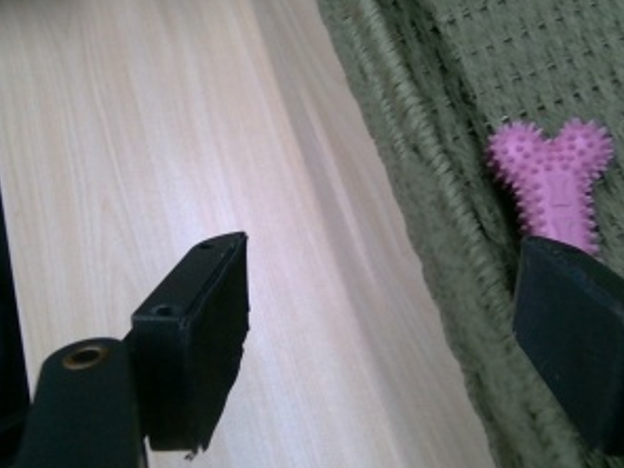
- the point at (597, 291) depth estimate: 7.4cm
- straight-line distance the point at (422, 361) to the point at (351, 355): 3.7cm
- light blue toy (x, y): Not in the image
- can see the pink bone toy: Yes
